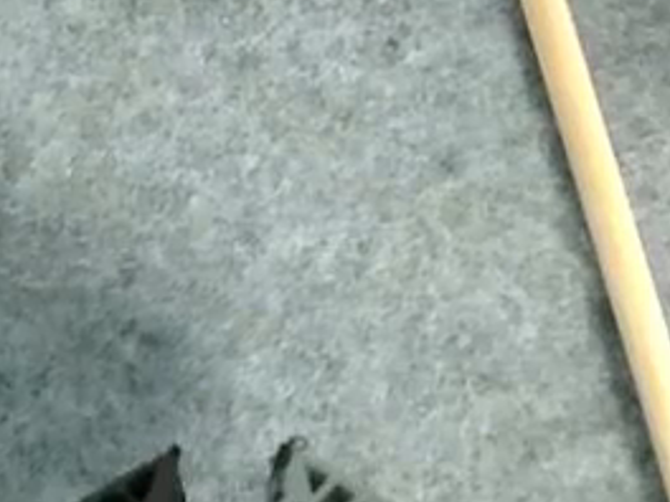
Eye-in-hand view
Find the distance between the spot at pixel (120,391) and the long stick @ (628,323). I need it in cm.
6.7 cm

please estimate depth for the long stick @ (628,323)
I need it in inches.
5.8 in

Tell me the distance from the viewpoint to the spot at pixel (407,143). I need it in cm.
15.4 cm

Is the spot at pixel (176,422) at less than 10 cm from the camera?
no

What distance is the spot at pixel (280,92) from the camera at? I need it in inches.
6.2 in

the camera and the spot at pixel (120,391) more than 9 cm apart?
yes

